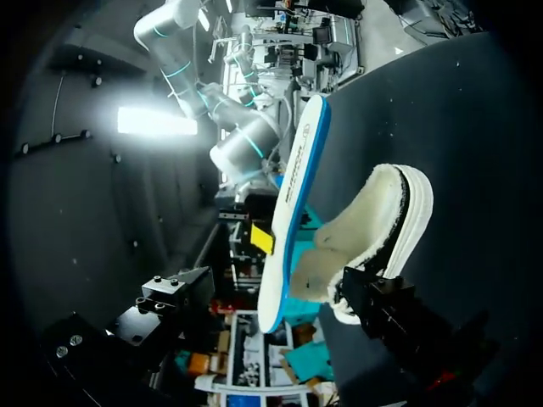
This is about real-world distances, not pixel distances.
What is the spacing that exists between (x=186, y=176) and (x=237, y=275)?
2780mm

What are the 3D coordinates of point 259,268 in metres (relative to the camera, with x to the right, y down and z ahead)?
(-0.440, 1.500, 4.314)

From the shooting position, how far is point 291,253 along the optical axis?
132 millimetres

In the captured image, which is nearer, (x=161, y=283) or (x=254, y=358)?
(x=161, y=283)

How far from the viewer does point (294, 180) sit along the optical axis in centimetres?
14.2

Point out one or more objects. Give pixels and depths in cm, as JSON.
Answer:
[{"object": "shoe", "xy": [377, 242], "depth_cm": 14.5}]

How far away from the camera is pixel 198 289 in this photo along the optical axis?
84mm

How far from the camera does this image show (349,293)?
9.2 cm

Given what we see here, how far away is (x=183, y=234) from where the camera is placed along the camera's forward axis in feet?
13.642

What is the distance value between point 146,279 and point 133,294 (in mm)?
462

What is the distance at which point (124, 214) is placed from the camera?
80.54 inches

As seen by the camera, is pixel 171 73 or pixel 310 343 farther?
pixel 310 343

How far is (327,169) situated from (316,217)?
173 mm

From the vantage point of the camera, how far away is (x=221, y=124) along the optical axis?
0.464 meters

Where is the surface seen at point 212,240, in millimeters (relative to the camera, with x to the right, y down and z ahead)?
(-1752, 868, 4625)

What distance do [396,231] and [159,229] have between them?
3.857 metres

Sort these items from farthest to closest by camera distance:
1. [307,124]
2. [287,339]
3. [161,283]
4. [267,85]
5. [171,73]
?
[267,85] > [287,339] > [171,73] > [307,124] > [161,283]

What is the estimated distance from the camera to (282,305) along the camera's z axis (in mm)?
137
